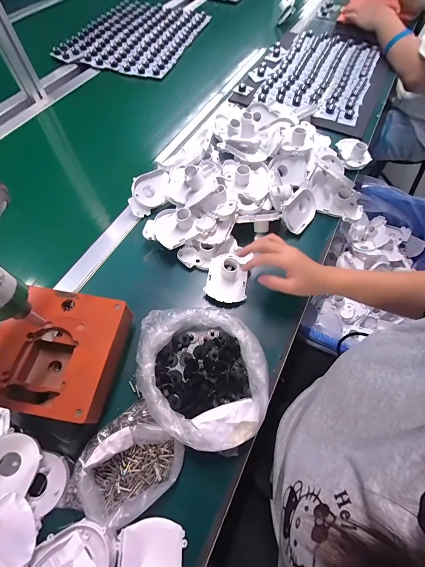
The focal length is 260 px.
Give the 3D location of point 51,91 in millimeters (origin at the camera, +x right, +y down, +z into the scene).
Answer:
(-472, -560, 773)

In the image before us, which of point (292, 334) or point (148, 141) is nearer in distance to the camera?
point (292, 334)

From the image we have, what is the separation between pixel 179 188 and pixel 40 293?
0.304 meters

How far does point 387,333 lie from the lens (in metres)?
0.285

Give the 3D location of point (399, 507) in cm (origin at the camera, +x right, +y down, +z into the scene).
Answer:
(13.8, 16.6, 19.6)

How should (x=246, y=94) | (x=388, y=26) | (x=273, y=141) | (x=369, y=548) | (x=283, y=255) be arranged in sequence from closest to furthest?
(x=369, y=548) < (x=283, y=255) < (x=273, y=141) < (x=246, y=94) < (x=388, y=26)

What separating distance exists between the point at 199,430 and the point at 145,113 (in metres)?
0.947

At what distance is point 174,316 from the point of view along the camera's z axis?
396 millimetres

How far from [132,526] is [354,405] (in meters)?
0.275

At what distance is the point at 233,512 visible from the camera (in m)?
0.442

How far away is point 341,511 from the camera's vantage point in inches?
8.65

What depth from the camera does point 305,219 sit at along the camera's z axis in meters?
0.508

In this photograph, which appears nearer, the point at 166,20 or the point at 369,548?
the point at 369,548

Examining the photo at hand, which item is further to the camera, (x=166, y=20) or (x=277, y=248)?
(x=166, y=20)

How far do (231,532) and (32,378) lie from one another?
416 millimetres

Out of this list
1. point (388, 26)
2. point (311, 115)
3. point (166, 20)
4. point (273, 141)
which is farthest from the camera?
point (166, 20)

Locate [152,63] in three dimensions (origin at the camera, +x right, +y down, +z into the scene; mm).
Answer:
(-171, -629, 755)

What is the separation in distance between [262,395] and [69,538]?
9.92 inches

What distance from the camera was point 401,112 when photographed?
0.861 metres

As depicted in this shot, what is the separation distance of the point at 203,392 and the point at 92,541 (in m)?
0.185

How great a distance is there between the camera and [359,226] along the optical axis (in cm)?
78.1

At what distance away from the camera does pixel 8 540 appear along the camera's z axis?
26.4 cm

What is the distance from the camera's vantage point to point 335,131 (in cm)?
64.7
